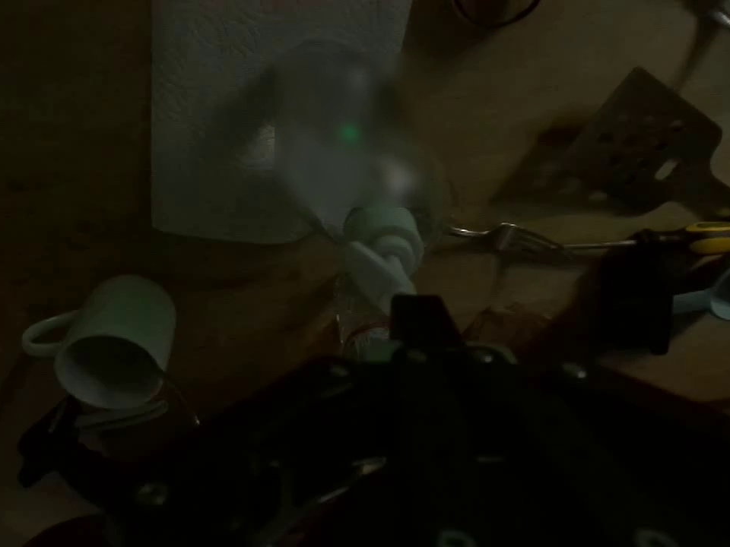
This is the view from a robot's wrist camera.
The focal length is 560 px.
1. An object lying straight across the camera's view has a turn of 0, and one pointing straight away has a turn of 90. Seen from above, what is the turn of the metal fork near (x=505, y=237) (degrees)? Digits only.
17
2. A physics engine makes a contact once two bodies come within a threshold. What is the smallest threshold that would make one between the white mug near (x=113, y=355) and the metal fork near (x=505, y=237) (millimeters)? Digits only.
245
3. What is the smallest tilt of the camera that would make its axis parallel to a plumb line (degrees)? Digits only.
35
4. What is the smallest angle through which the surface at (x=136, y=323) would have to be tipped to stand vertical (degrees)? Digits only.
5
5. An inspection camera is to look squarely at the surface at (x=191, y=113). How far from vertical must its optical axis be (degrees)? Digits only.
2
